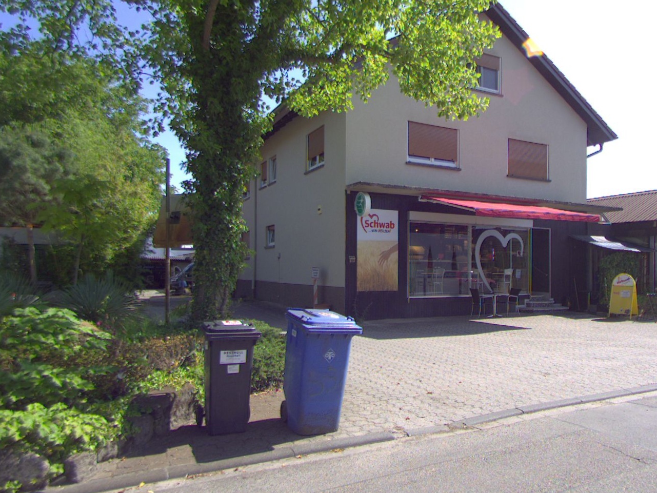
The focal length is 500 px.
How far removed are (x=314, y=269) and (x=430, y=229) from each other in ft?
26.8

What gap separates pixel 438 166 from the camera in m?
15.5

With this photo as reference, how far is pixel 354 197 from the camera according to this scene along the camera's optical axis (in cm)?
1402

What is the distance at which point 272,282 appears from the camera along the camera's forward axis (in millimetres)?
19752

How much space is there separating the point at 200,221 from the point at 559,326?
369 inches

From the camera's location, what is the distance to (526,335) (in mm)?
11143

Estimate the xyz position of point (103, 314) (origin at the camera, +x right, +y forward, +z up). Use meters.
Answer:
(-3.00, 7.06, -0.88)

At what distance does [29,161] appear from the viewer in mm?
16595

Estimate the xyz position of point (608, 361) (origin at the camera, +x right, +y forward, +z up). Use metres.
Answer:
(4.72, 8.09, -1.86)

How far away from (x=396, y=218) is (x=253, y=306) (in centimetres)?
588

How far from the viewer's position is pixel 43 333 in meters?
4.94

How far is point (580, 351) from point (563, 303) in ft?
27.4

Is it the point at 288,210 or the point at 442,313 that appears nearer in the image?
the point at 442,313

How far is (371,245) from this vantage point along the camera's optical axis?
47.3 feet

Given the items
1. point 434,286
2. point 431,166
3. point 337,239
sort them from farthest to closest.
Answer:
point 434,286
point 431,166
point 337,239

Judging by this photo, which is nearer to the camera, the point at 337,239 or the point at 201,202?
the point at 201,202

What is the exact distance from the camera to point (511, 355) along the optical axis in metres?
8.76

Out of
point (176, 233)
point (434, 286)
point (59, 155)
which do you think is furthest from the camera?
point (59, 155)

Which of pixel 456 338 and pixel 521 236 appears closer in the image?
pixel 456 338

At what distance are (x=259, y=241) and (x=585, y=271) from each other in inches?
509

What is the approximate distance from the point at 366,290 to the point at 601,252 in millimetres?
8492

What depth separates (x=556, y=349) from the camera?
944 cm

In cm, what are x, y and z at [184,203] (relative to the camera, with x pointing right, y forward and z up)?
(-221, 808, 63)
